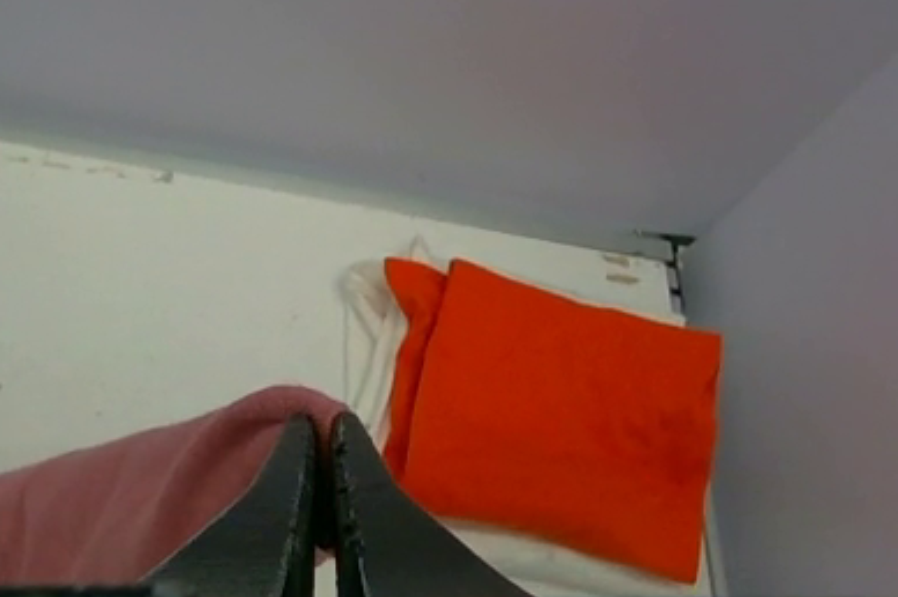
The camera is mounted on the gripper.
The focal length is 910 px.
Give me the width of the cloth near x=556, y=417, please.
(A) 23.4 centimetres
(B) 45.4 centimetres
(A)
